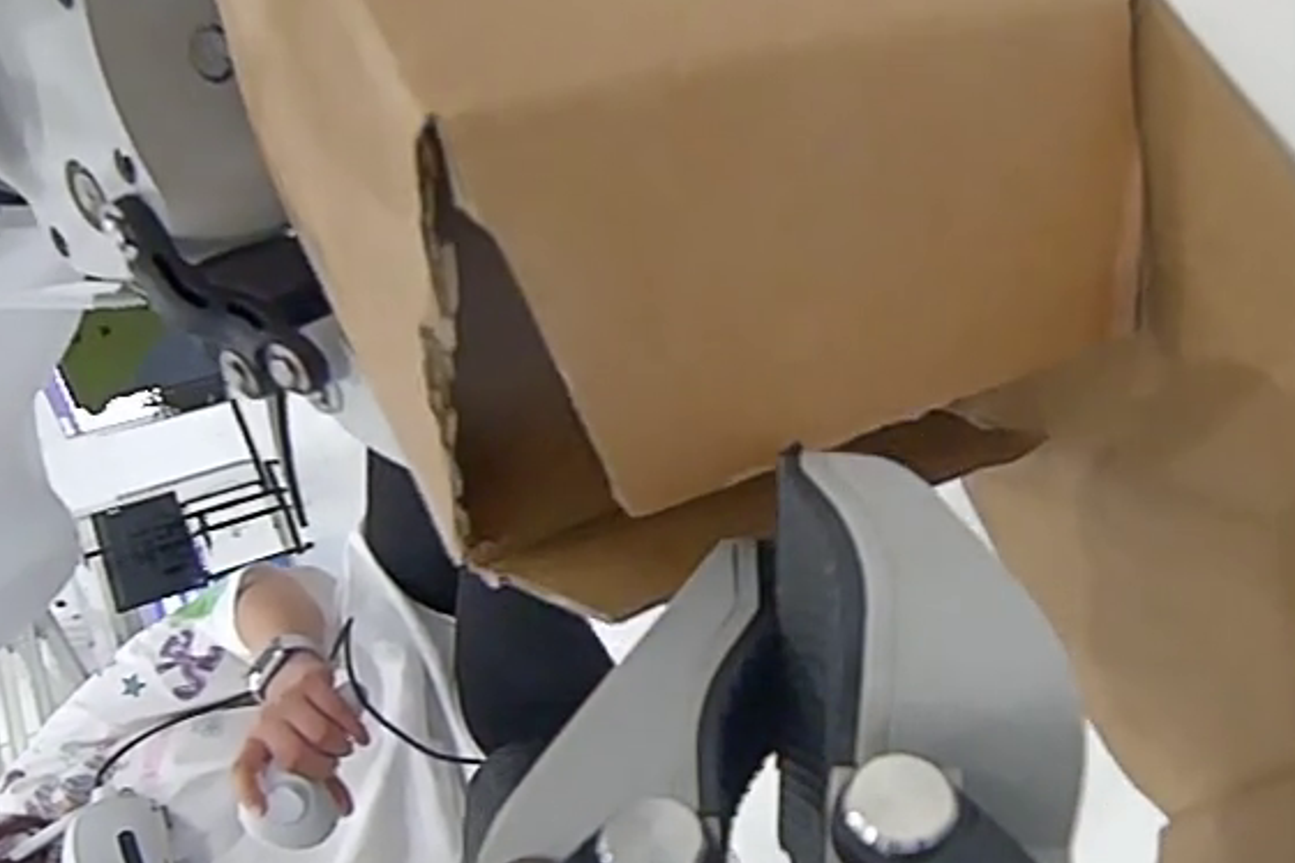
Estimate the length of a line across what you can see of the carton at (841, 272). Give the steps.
Actual span ~ 9.8 cm
Endpoints: (474, 560), (1174, 12)
Apparent span = sqrt((1174 - 474)**2 + (560 - 12)**2) = 889 px
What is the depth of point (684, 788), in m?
0.096
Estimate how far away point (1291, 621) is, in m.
0.123
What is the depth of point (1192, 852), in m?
0.147
